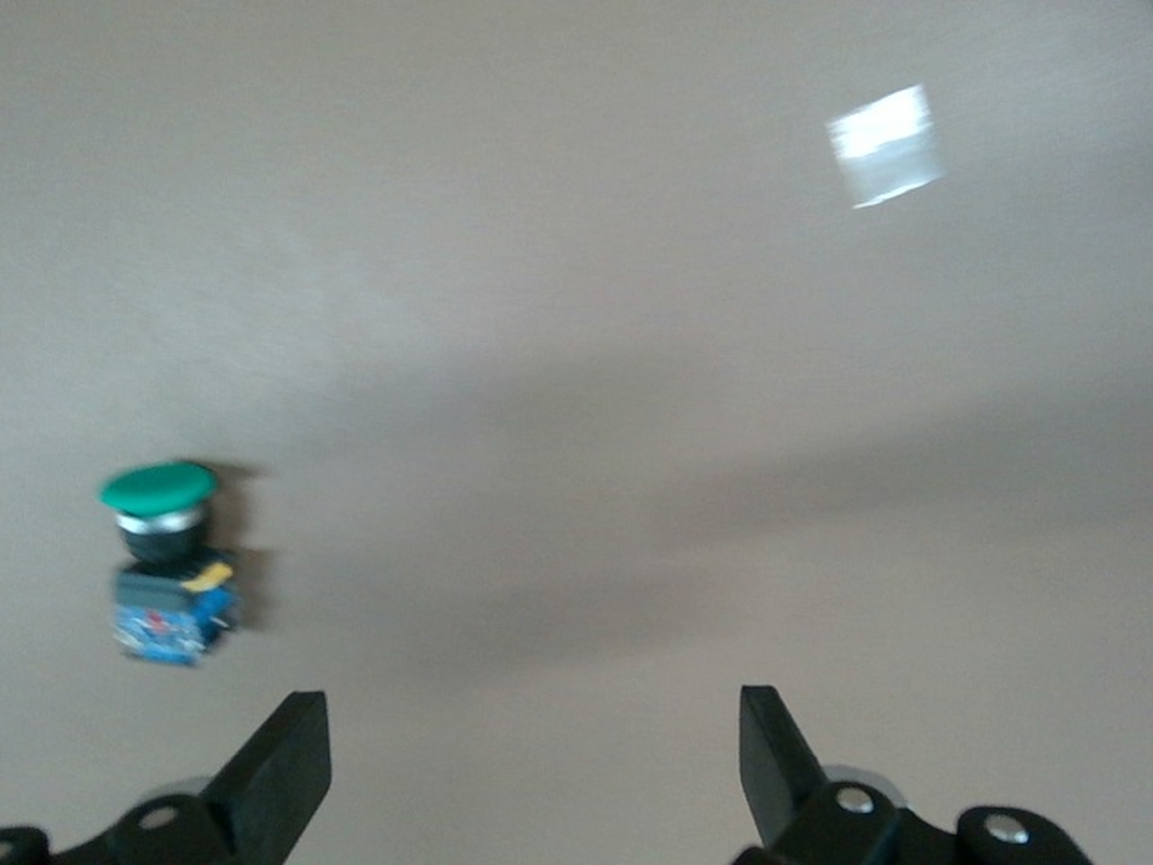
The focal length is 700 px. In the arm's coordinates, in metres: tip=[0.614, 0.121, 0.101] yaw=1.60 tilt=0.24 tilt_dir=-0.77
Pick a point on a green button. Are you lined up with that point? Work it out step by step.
Green button: pixel (166, 487)
Spot straight below the gripper: (604, 530)
Gap right in the picture ≈ -0.171 m
Gap up in the picture ≈ 0.018 m
Picture right, in the arm's axes = (cos(yaw), sin(yaw)) = (cos(1.60), sin(1.60)) = (-0.029, 1.000)
Picture up, in the arm's axes = (-sin(yaw), cos(yaw)) = (-1.000, -0.029)
Move = gap right * picture right + gap up * picture up = -0.171 * (-0.029, 1.000) + 0.018 * (-1.000, -0.029) = (-0.013, -0.172) m
Goal = tip + move = (0.614, 0.121) + (-0.013, -0.172) = (0.601, -0.051) m
Length of the move = sqrt((-0.013)^2 + (-0.172)^2) = 0.172 m
Lined up (within 0.02 m)? 0.172 >= 0.02, so no
